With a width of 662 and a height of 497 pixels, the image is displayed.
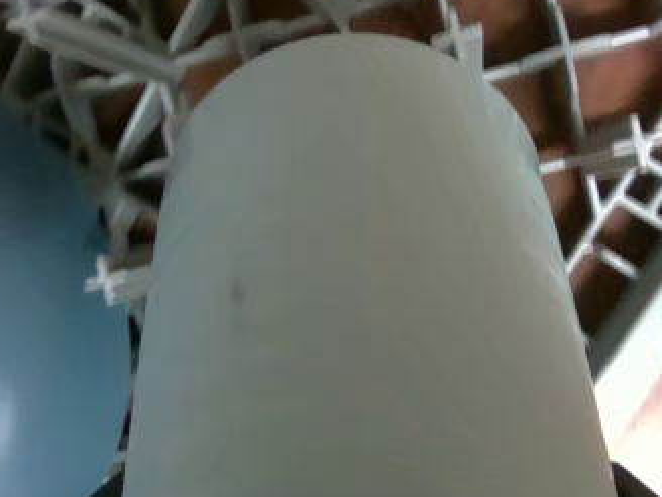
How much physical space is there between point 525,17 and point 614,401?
5.65 inches

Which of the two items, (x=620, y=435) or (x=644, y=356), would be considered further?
(x=620, y=435)

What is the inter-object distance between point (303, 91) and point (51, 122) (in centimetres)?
20.2

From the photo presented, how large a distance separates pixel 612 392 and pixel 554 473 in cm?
17.5

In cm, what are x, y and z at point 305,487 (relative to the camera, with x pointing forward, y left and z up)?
(6.6, 0.2, -2.4)

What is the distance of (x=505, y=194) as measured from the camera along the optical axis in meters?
0.095

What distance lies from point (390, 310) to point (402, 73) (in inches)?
1.70

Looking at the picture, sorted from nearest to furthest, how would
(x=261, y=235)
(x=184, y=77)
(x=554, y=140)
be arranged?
1. (x=261, y=235)
2. (x=554, y=140)
3. (x=184, y=77)

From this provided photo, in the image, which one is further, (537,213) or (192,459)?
(537,213)

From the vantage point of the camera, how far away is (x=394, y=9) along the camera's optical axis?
9.62 inches

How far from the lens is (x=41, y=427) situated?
0.200 m

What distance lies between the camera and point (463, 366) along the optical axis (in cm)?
7.4

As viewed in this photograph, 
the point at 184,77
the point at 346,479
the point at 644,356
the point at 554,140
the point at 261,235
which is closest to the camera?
the point at 346,479

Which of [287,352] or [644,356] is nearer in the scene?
[287,352]

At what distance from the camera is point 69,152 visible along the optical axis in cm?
27.0

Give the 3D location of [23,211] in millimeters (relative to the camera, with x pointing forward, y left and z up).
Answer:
(202, 91, 11)

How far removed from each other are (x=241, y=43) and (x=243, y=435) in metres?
0.212

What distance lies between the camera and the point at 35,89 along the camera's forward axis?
0.277 meters

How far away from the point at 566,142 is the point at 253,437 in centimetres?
20.3

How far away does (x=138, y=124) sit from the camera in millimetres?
267

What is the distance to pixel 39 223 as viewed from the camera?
20.4cm

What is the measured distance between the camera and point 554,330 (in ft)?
0.278

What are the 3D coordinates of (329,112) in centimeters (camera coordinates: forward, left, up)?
(9.7, 0.0, 2.0)
